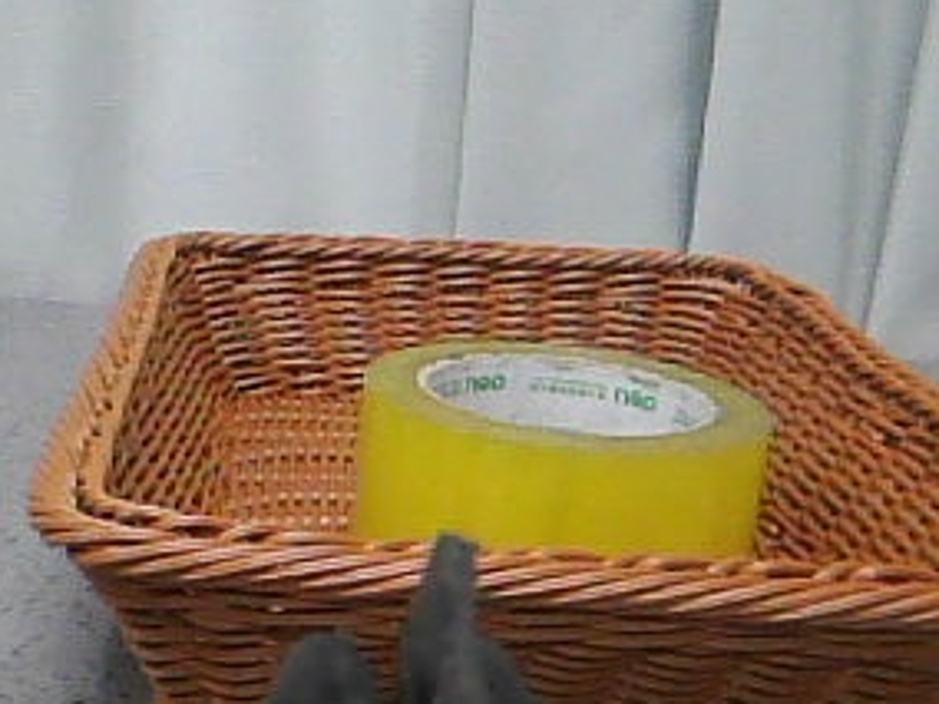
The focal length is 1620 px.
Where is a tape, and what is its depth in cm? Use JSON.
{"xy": [494, 441], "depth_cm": 39.1}
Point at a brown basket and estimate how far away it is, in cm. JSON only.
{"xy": [934, 576], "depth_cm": 31.9}
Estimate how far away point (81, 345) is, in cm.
71.1
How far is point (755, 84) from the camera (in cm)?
76.5
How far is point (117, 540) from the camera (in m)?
0.30
